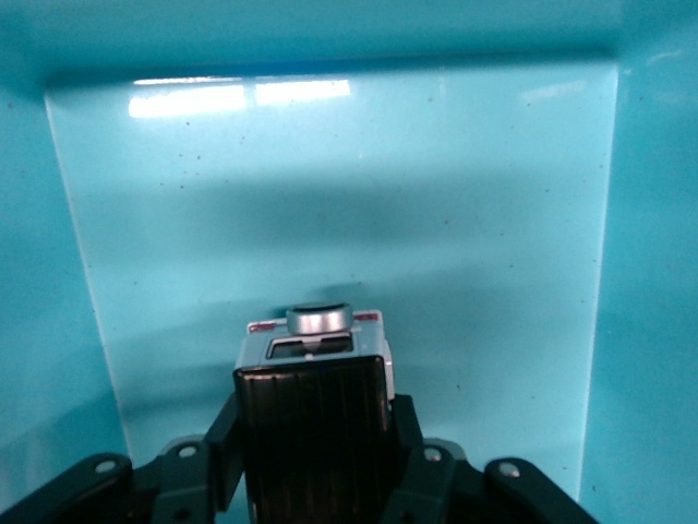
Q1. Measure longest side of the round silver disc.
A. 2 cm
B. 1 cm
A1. A

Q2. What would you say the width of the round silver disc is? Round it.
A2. 1 cm

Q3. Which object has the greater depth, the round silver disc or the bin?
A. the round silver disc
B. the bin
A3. B

